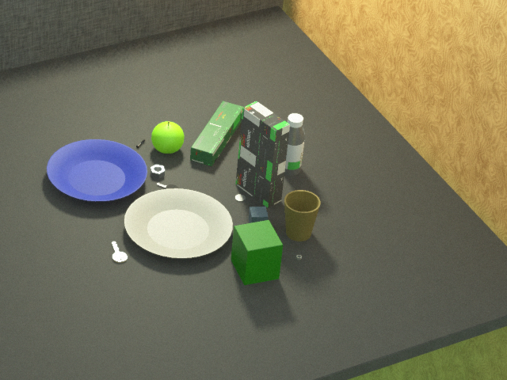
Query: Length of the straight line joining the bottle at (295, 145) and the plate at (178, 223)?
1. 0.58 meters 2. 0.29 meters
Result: 2.
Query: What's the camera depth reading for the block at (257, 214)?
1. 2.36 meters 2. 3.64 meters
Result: 2.
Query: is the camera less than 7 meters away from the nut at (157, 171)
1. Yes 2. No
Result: 1.
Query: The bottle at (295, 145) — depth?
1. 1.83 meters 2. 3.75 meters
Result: 2.
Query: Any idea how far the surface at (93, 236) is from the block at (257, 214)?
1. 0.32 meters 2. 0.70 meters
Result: 1.
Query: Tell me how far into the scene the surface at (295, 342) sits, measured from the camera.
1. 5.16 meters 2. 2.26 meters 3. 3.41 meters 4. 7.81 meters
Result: 3.
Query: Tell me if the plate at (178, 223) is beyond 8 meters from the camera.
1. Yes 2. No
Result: 2.
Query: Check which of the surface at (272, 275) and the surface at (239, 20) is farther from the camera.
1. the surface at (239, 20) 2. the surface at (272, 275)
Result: 1.
